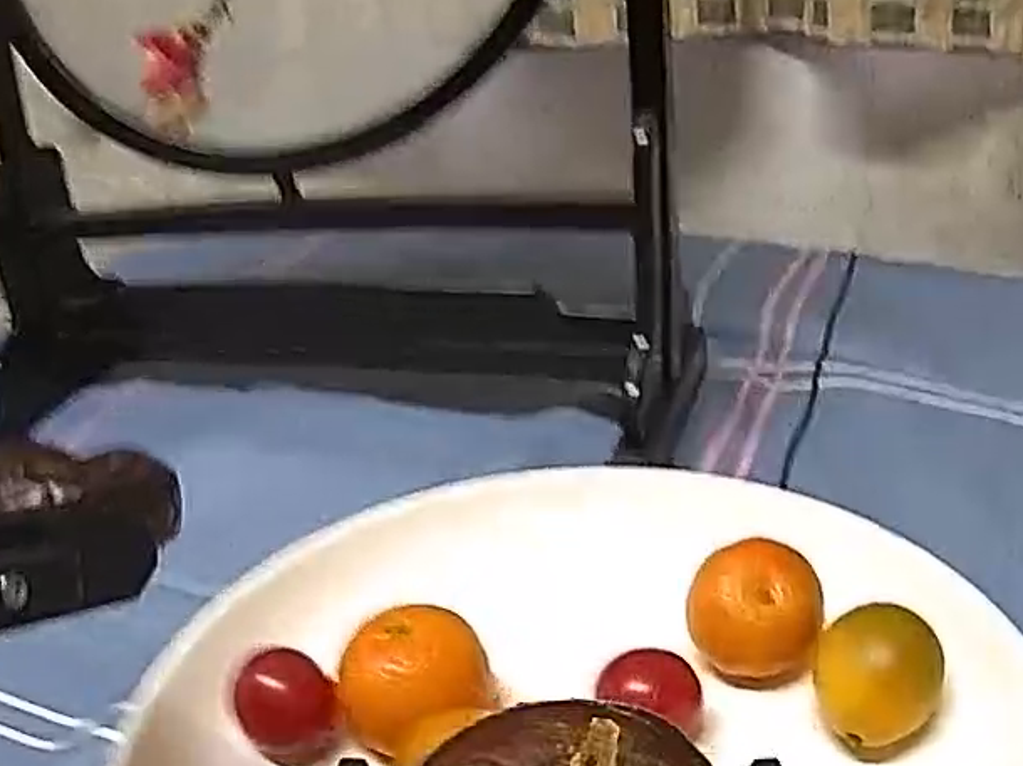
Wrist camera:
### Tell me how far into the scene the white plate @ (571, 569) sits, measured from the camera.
35.3 centimeters

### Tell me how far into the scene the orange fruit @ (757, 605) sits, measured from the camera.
29.9 centimeters

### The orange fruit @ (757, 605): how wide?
4.1 centimeters

